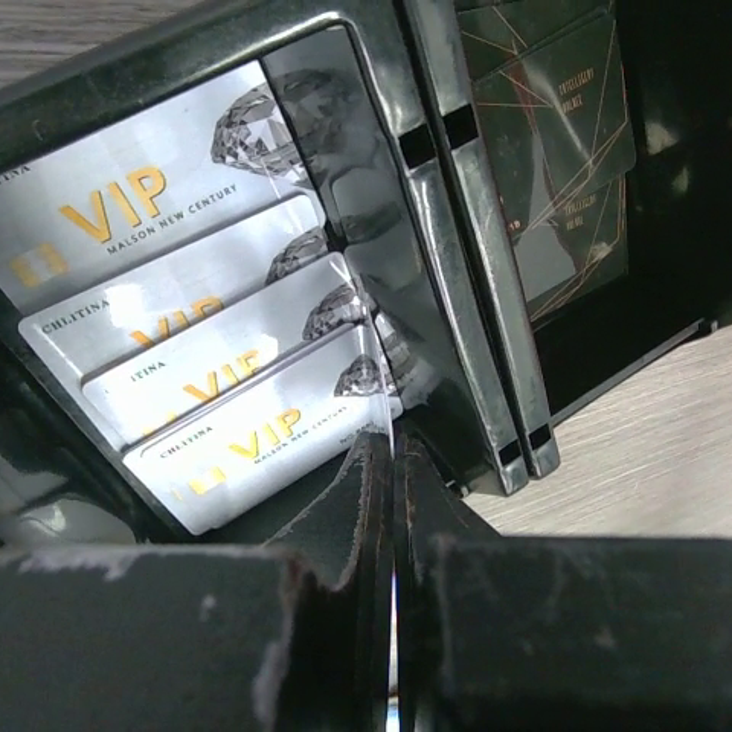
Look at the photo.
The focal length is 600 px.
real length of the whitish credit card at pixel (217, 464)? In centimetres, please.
My estimate is 8.7 cm.
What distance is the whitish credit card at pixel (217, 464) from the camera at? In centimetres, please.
Roughly 20.4 cm from the viewpoint.
